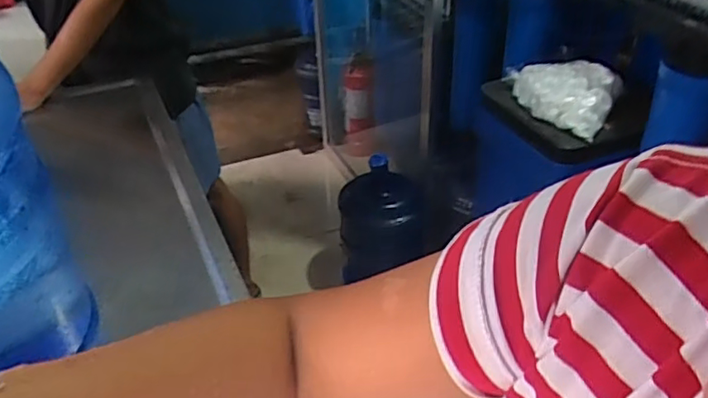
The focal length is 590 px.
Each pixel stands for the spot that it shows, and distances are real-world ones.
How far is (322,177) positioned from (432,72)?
3.335 ft

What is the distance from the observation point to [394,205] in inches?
68.20

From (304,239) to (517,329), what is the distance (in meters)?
1.985

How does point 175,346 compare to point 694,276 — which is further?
point 175,346

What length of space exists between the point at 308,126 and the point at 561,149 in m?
1.761

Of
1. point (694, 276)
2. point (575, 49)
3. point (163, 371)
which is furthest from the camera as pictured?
point (575, 49)

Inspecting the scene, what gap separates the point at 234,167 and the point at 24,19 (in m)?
1.015

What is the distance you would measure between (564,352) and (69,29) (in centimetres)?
125.9

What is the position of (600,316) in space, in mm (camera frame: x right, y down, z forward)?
(101, 48, 240)

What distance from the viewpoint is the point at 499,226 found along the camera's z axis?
300mm

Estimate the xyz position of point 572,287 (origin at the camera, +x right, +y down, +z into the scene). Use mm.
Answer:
(93, 38, 251)

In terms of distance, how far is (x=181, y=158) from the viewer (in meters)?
1.029

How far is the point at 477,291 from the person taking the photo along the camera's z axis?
0.286 m

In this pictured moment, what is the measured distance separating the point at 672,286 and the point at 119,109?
3.740 ft

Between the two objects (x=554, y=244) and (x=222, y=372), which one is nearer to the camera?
(x=554, y=244)

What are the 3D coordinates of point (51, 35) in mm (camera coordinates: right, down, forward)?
(-700, -380, 1364)

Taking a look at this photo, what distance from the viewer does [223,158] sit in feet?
8.627

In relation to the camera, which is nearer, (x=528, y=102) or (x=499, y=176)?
(x=528, y=102)

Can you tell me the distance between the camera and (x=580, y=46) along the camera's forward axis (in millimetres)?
1506

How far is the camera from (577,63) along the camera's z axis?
134.0 cm

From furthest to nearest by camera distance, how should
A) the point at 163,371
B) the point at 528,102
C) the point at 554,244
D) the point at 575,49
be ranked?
the point at 575,49, the point at 528,102, the point at 163,371, the point at 554,244

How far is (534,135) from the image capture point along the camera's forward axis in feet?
3.990

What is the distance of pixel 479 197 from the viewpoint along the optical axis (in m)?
1.826
